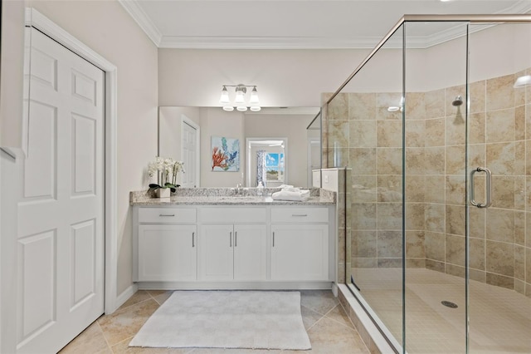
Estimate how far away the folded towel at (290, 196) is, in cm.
264.8
